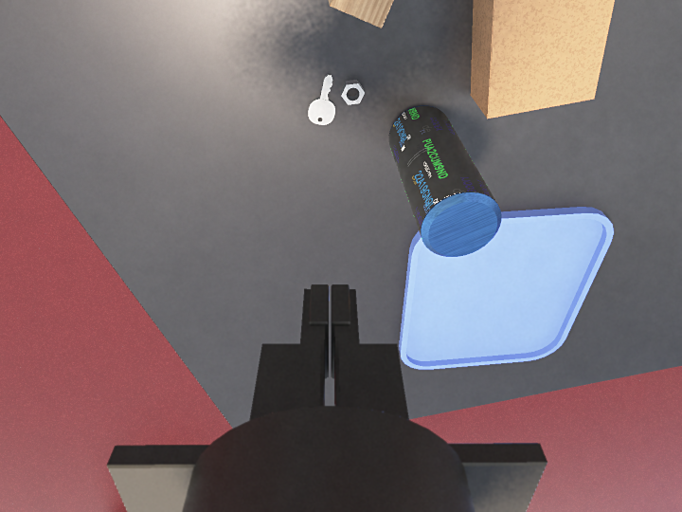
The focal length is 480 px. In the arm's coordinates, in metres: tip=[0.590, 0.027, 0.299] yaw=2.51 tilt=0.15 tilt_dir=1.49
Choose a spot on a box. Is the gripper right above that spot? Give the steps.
Box: at (536, 53)
Where the gripper would land: (304, 61)
Offset right in the image ≈ 0.157 m
Offset up in the image ≈ 0.019 m
Image right, in the arm's axes = (cos(yaw), sin(yaw)) = (cos(2.51), sin(2.51)) = (-0.807, 0.590)
Image up, in the arm's axes = (-sin(yaw), cos(yaw)) = (-0.590, -0.807)
Move = offset right × image right + offset up × image up = 0.157 × (-0.807, 0.590) + 0.019 × (-0.590, -0.807) = (-0.138, 0.077) m
New position = tip + move = (0.590, 0.027) + (-0.138, 0.077) = (0.452, 0.104) m
Distance to move = √((-0.138)² + 0.077²) = 0.158 m
Lined up (within 0.02 m)? 0.158 ≥ 0.02, so no
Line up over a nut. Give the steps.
Nut: at (355, 98)
Where the gripper would land: (304, 61)
Offset right in the image ≈ 0.039 m
Offset up in the image ≈ -0.026 m
Image right, in the arm's axes = (cos(yaw), sin(yaw)) = (cos(2.51), sin(2.51)) = (-0.807, 0.590)
Image up, in the arm's axes = (-sin(yaw), cos(yaw)) = (-0.590, -0.807)
Move = offset right × image right + offset up × image up = 0.039 × (-0.807, 0.590) + (-0.026) × (-0.590, -0.807) = (-0.016, 0.044) m
New position = tip + move = (0.590, 0.027) + (-0.016, 0.044) = (0.574, 0.071) m
Distance to move = √((-0.016)² + 0.044²) = 0.047 m
Lined up to begin with (within 0.02 m)? 0.047 ≥ 0.02, so no
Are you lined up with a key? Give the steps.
Key: at (322, 104)
Where the gripper would land: (304, 61)
Offset right in the image ≈ 0.012 m
Offset up in the image ≈ -0.032 m
Image right, in the arm's axes = (cos(yaw), sin(yaw)) = (cos(2.51), sin(2.51)) = (-0.807, 0.590)
Image up, in the arm's axes = (-sin(yaw), cos(yaw)) = (-0.590, -0.807)
Move = offset right × image right + offset up × image up = 0.012 × (-0.807, 0.590) + (-0.032) × (-0.590, -0.807) = (0.009, 0.033) m
New position = tip + move = (0.590, 0.027) + (0.009, 0.033) = (0.599, 0.060) m
Distance to move = √(0.009² + 0.033²) = 0.034 m
Lined up (within 0.02 m)? 0.034 ≥ 0.02, so no
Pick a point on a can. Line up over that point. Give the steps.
Can: at (442, 184)
Where the gripper would land: (304, 61)
Offset right in the image ≈ 0.082 m
Offset up in the image ≈ -0.038 m
Image right, in the arm's axes = (cos(yaw), sin(yaw)) = (cos(2.51), sin(2.51)) = (-0.807, 0.590)
Image up, in the arm's axes = (-sin(yaw), cos(yaw)) = (-0.590, -0.807)
Move = offset right × image right + offset up × image up = 0.082 × (-0.807, 0.590) + (-0.038) × (-0.590, -0.807) = (-0.044, 0.079) m
New position = tip + move = (0.590, 0.027) + (-0.044, 0.079) = (0.546, 0.106) m
Distance to move = √((-0.044)² + 0.079²) = 0.090 m
Lined up to begin with (within 0.02 m)? 0.090 ≥ 0.02, so no
